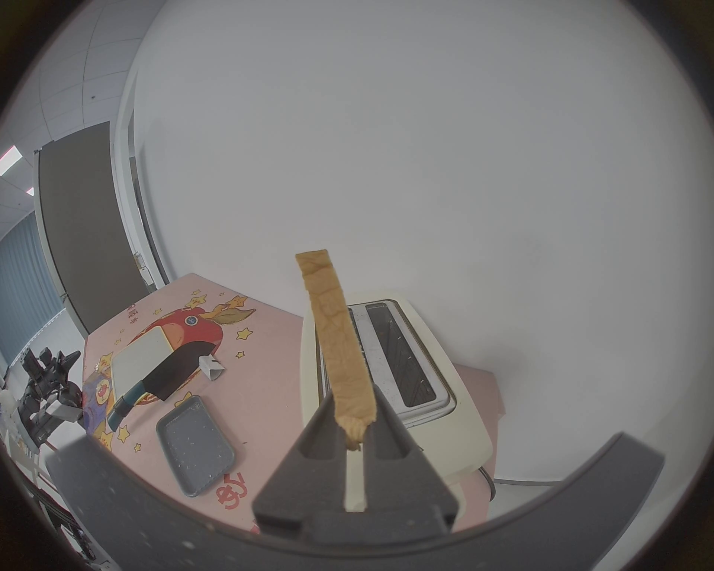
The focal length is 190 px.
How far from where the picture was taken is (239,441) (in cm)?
20.7

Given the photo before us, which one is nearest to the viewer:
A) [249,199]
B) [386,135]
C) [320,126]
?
[386,135]

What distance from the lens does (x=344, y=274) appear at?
33.6cm

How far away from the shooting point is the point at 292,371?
0.33 metres

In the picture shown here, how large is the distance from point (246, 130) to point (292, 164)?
0.508ft

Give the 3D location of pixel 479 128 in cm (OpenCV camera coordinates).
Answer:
(13.6, -17.4, 15.5)

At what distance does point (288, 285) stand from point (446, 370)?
14.46 inches

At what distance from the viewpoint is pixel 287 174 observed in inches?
11.51

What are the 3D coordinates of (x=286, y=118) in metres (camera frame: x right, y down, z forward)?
(-0.115, -0.272, 0.243)

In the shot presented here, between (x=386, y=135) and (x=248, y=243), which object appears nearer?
(x=386, y=135)

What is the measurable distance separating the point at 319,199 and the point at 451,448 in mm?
331

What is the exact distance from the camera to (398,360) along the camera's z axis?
15.8cm

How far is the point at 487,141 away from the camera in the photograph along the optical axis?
159mm

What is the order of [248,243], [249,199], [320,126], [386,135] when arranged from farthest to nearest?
[248,243]
[249,199]
[320,126]
[386,135]

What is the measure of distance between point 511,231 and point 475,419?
21.2cm

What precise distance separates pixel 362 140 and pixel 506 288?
0.28 metres

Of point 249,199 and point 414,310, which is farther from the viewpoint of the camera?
point 249,199

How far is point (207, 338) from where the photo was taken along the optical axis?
39.0cm

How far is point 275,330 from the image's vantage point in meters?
0.42

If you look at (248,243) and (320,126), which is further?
(248,243)

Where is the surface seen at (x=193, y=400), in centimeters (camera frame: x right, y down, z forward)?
(-28.7, 20.3, 24.4)

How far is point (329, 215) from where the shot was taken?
0.29 m

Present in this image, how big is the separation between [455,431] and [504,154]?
0.883 feet
